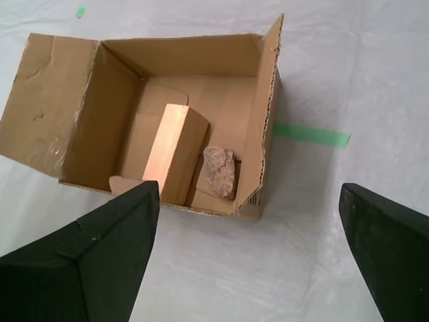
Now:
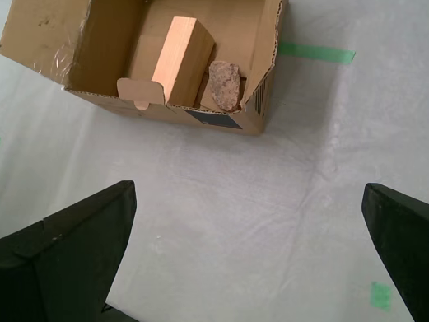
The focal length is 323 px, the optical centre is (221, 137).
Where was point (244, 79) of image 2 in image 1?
[238, 162]
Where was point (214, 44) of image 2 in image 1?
[209, 124]
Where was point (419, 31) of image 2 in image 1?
[413, 114]
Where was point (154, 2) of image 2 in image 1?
[149, 80]
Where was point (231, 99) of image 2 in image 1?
[226, 185]
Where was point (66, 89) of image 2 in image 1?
[59, 181]
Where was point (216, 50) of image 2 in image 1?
[211, 131]
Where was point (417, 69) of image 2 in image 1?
[414, 153]
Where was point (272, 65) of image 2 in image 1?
[261, 185]
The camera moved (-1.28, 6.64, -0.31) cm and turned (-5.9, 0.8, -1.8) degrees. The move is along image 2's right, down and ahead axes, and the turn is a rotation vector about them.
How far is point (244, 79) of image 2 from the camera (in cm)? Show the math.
Match in image 1: (238, 162)
Lens distortion: small
Without the rotation = (238, 162) rotated by (5.9, -0.8, 1.8) degrees = (233, 129)
Parallax in y = 129 - 79 = 50 px
Pixels from centre = 129 - 137 = -8 px
Depth = (focal length * move down - pixels from centre * move ahead) / parallax = (323 * 6.64 - (-8) * (-0.31)) / 50 = (2144.72 - 2.48) / 50 = 2142.24 / 50 = 42.8 cm
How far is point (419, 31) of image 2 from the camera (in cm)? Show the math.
Match in image 1: (413, 114)
Lens distortion: small
Without the rotation = (413, 114) rotated by (5.9, -0.8, 1.8) degrees = (410, 87)
Parallax in y = 87 - 31 = 56 px
Pixels from centre = 87 - 137 = -50 px
Depth = (focal length * move down - pixels from centre * move ahead) / parallax = (323 * 6.64 - (-50) * (-0.31)) / 56 = (2144.72 - 15.5) / 56 = 2129.22 / 56 = 38.0 cm
